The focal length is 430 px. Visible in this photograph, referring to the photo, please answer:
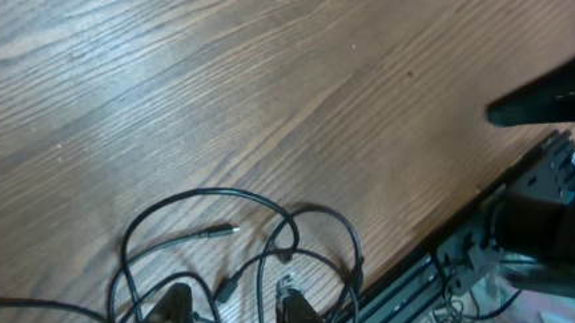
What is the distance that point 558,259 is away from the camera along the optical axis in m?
0.407

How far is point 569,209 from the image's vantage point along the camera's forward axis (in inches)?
16.43

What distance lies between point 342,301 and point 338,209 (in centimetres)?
9.5

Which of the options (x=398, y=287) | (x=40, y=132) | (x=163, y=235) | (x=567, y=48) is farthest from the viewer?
(x=567, y=48)

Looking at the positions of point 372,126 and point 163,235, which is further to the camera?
point 372,126

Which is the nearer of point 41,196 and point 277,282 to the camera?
point 41,196

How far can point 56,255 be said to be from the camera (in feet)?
1.077

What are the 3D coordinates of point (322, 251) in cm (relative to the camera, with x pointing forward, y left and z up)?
(44.1, -3.4, -9.1)

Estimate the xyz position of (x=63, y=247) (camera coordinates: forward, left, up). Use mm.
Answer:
(330, 180, -70)

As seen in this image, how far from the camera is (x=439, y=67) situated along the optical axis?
1.599 feet

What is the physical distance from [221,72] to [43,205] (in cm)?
18.3

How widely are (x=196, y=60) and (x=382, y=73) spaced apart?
0.643ft

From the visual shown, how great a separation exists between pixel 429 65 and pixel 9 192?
0.421 m

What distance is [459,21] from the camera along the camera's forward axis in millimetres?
494

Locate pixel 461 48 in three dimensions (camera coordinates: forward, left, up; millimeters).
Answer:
(499, -191, 126)

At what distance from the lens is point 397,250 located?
19.05 inches

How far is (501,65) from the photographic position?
52.9cm

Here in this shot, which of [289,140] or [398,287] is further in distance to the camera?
[398,287]

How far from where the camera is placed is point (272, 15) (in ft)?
1.291

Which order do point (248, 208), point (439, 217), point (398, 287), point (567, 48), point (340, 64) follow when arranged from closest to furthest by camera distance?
point (248, 208)
point (340, 64)
point (398, 287)
point (439, 217)
point (567, 48)

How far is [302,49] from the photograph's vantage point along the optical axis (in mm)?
411

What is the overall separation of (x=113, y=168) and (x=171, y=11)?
0.139 m

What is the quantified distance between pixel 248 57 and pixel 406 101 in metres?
0.184
